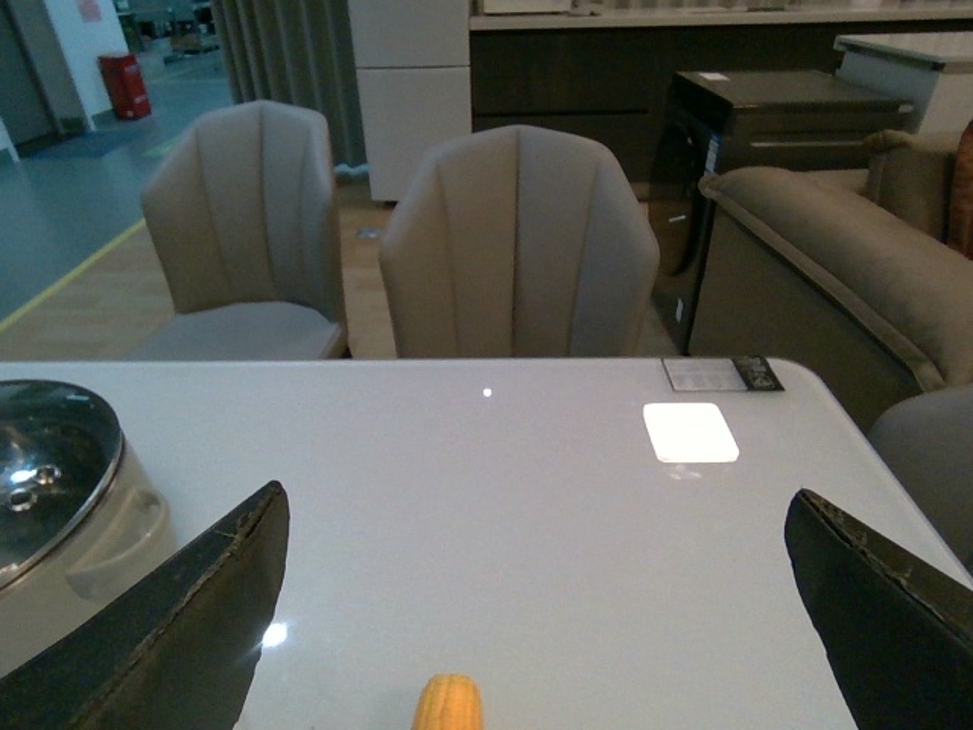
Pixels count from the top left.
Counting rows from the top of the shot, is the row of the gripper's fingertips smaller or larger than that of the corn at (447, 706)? smaller
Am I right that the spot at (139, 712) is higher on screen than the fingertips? no
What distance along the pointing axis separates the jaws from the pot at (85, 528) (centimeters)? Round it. 20 cm
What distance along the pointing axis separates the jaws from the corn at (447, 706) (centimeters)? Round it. 14 cm
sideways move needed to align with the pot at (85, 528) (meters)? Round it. 0.26 m to the left
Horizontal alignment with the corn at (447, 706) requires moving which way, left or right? left
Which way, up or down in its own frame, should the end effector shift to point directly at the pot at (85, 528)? down
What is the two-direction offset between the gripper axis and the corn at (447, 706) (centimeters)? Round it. 3 cm to the left, 29 cm down
